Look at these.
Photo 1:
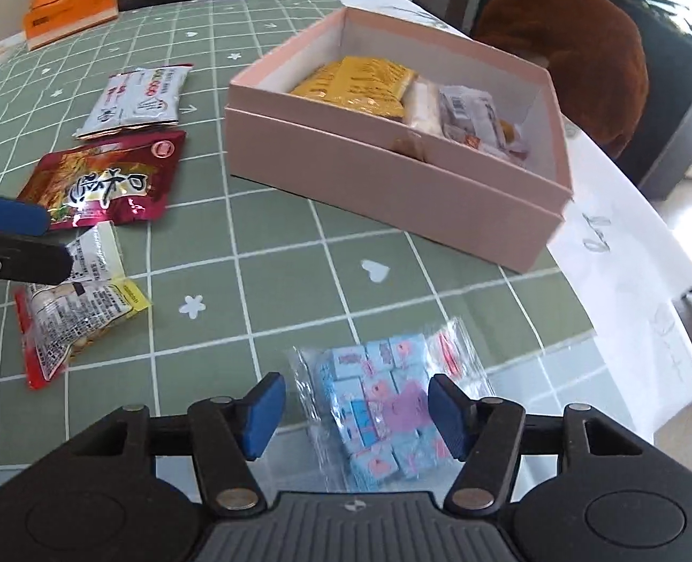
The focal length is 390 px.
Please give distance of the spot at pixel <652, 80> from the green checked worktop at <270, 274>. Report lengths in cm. 202.1
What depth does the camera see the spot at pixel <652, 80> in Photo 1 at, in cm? 126.3
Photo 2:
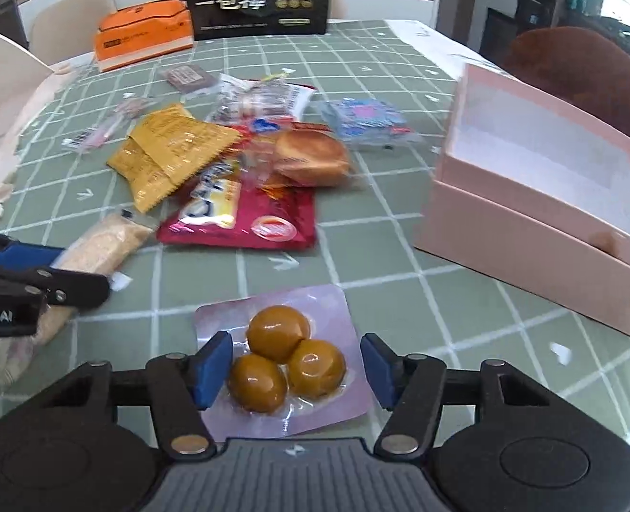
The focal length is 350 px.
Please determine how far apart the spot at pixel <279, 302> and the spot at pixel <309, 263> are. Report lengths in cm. 3.1
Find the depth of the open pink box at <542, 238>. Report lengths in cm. 16.5
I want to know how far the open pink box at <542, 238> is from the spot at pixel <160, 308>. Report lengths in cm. 21.1
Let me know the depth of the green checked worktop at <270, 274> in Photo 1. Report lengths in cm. 20.8
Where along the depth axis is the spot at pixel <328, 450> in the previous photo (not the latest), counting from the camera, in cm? 16.0
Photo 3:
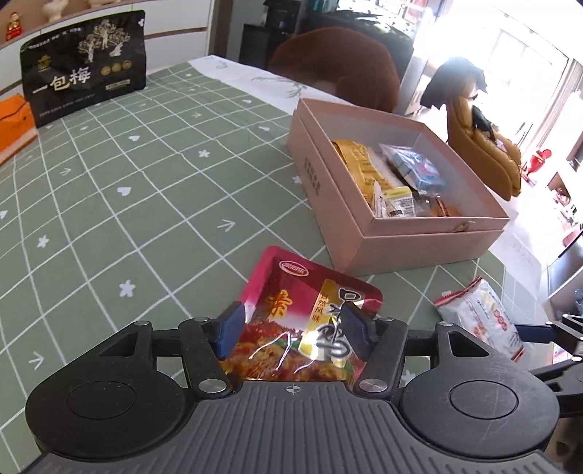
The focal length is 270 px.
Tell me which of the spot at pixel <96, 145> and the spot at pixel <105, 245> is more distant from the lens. spot at pixel <96, 145>
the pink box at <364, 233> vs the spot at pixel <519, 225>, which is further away spot at pixel <519, 225>
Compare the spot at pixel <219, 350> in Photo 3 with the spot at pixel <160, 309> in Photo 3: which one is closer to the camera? spot at pixel <219, 350> in Photo 3
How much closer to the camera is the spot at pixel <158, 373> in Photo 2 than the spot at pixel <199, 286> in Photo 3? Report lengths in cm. 10.9
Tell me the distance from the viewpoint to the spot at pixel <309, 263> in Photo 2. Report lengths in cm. 20.3
